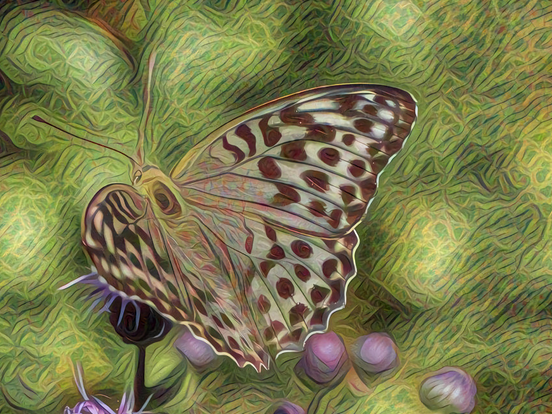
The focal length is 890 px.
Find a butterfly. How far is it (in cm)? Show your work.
Position in the image: (251, 217)
Edge pixels: (123, 296), (414, 110)
Apparent size = √((414 − 123)² + (296 − 110)²) = 345 px
Physical size ≈ 4.8 cm
Depth = focal length × physical size / apparent size = 890 × 4.8 / 345 = 12.4 cm
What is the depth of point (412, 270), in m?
0.126
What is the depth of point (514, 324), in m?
0.126
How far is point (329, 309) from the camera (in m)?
0.124
